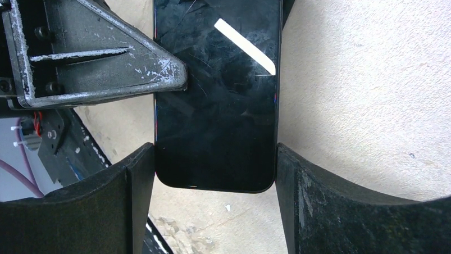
- the black phone offset from fingertips along pointing direction: 4 centimeters
